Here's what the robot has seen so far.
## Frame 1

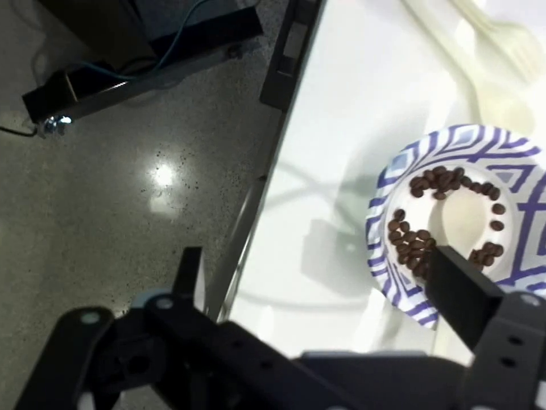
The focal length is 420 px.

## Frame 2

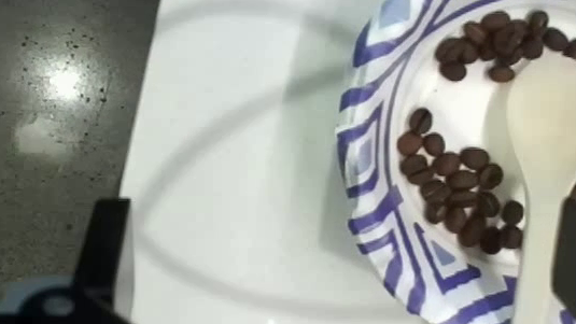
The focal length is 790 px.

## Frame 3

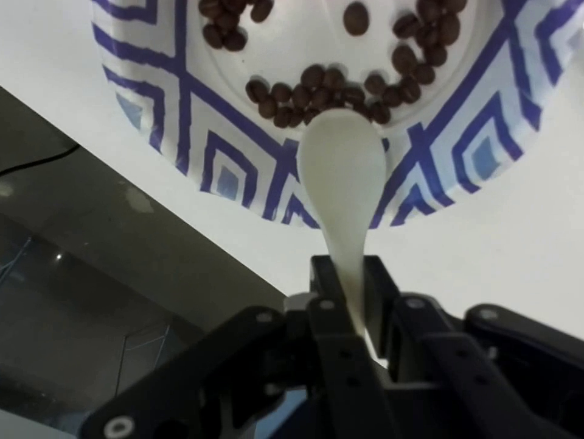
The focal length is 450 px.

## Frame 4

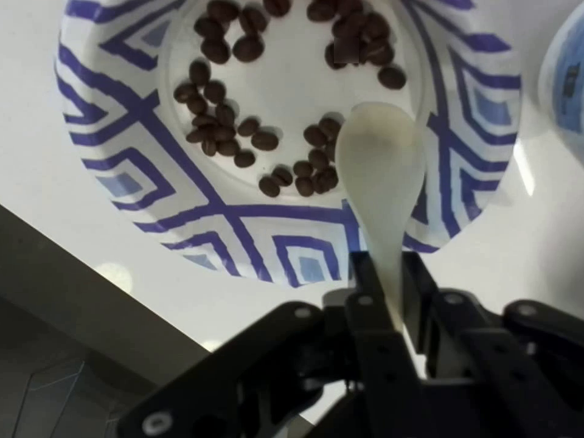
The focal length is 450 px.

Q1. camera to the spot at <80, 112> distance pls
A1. Approx. 17.4 cm

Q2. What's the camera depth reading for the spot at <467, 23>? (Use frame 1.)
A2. Approx. 33.3 cm

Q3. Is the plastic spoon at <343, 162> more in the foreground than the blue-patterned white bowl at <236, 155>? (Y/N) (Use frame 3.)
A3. Y

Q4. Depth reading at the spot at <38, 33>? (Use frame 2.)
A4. Approx. 111.3 cm

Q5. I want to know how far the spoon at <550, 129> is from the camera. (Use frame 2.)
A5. Approx. 30.7 cm

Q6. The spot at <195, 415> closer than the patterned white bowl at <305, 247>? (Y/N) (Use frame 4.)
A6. Y

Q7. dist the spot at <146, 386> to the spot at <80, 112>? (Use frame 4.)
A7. Approx. 233.5 cm

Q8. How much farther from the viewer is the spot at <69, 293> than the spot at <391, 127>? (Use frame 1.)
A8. Approx. 83.1 cm

